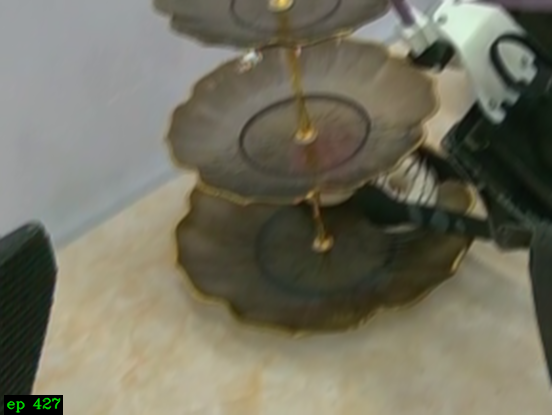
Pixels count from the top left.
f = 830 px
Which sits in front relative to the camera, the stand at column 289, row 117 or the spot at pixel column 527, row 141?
The spot at pixel column 527, row 141.
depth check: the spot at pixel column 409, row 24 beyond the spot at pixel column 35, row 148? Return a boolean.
False
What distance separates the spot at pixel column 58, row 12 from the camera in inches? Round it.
27 inches.
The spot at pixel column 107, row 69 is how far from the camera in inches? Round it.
30 inches.
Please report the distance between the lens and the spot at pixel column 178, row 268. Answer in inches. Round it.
26 inches.
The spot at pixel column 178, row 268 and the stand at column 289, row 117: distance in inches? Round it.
6 inches.
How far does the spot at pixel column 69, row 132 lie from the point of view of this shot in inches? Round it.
30 inches.
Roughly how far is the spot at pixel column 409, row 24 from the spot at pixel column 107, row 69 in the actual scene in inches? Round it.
14 inches.
